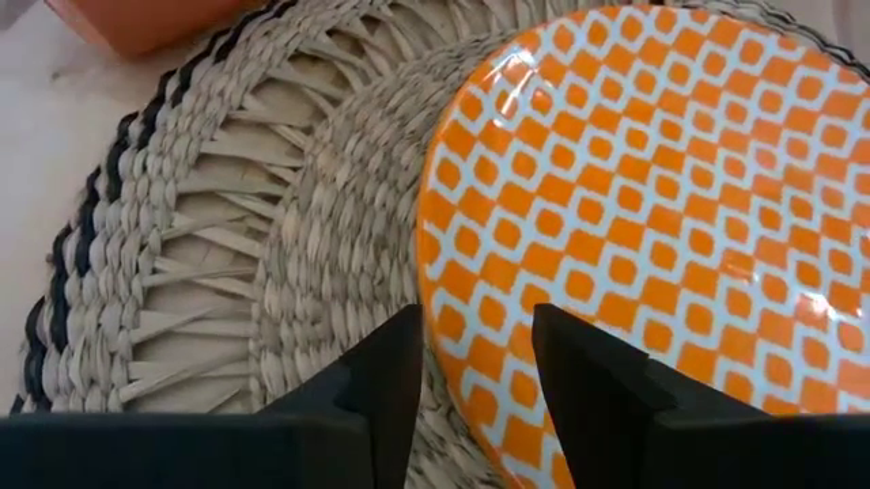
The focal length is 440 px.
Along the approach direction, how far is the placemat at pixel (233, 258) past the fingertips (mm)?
42 millimetres
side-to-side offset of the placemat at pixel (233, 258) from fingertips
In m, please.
left: 0.080 metres
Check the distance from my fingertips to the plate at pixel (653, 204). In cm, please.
9.2 centimetres
